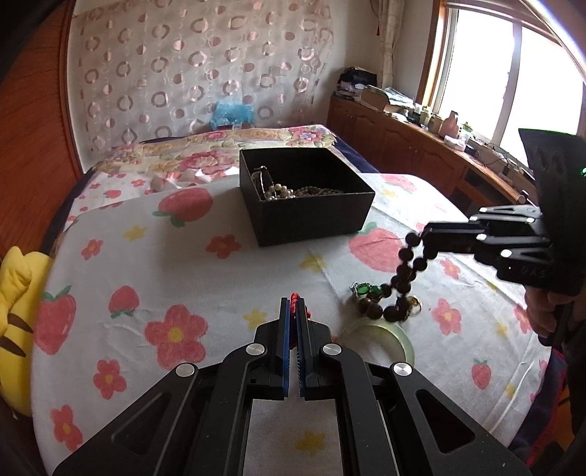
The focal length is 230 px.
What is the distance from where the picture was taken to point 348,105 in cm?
172.5

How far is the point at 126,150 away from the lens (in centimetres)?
92.6

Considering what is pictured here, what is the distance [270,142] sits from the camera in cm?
116.9

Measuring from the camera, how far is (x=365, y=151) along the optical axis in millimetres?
1712

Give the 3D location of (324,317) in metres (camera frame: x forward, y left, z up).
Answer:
(0.181, -0.026, -0.057)

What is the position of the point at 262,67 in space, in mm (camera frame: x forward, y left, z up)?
(1466, 257, 1570)

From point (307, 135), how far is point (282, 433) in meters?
1.415

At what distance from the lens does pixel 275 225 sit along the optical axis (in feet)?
0.696

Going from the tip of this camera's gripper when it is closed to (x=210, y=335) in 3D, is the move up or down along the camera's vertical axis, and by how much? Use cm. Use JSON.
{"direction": "down", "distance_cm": 3.2}

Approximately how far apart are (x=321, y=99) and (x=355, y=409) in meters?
2.378

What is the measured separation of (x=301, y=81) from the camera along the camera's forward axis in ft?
5.382

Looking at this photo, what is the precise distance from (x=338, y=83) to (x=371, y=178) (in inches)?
82.38

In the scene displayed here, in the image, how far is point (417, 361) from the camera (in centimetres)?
15.5

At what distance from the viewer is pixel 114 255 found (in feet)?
0.632

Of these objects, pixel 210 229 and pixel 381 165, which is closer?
pixel 210 229

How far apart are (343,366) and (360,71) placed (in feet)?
7.681

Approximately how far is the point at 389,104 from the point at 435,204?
1.489 metres

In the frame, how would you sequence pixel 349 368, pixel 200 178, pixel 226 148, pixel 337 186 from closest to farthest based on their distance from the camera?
1. pixel 349 368
2. pixel 337 186
3. pixel 200 178
4. pixel 226 148

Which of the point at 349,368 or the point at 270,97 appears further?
the point at 270,97

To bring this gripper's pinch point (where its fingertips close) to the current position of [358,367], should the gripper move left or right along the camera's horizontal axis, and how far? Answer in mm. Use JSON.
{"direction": "right", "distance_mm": 23}

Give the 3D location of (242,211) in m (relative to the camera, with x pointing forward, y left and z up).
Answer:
(0.268, 0.061, 0.046)

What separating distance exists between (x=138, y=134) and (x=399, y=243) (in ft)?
6.953

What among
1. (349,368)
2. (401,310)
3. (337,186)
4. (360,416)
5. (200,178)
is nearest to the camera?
(360,416)

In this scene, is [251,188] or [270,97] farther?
[270,97]

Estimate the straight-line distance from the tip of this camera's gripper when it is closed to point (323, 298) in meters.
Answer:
0.070

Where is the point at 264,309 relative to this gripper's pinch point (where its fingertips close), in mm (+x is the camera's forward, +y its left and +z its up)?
(50, 23, -15)

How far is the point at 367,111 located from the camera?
1.535 meters
